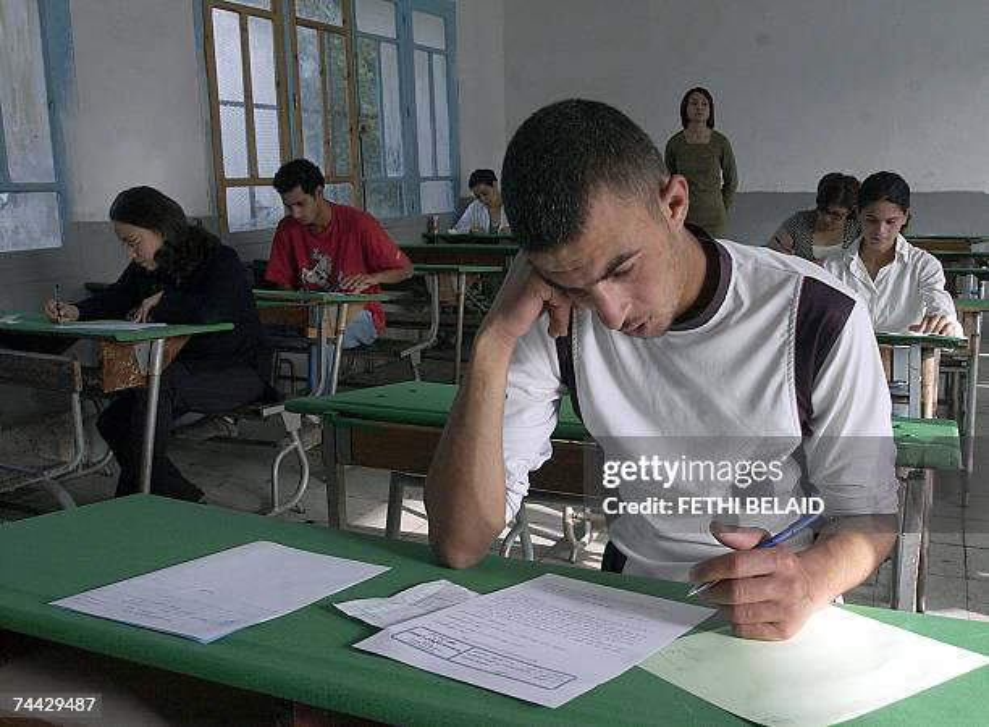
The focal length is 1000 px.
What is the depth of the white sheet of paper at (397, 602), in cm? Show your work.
Opposite edges: (348, 617), (470, 590)
Actual size ~ 12.6 cm
Size in pixels = sqrt((470 - 348)**2 + (617 - 590)**2) = 125 px
Distance from the camera = focal length * actual size / size in pixels = 1000 * 12.6 / 125 = 100.8 cm
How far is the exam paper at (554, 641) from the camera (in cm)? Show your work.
Opposite edges: (356, 647), (711, 614)
Actual size ~ 32.7 cm
Size in pixels = sqrt((711 - 356)**2 + (647 - 614)**2) = 357 px
Distance from the camera = focal length * actual size / size in pixels = 1000 * 32.7 / 357 = 91.6 cm
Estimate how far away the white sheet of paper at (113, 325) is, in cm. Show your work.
Opposite edges: (57, 325), (168, 325)
Actual size ~ 35.7 cm
Size in pixels = 168 - 57 = 111 px
Distance from the camera = focal length * actual size / size in pixels = 1000 * 35.7 / 111 = 321.6 cm
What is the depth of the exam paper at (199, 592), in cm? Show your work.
Opposite edges: (52, 604), (388, 569)
Actual size ~ 35.4 cm
Size in pixels = sqrt((388 - 52)**2 + (604 - 569)**2) = 338 px
Distance from the camera = focal length * actual size / size in pixels = 1000 * 35.4 / 338 = 104.7 cm
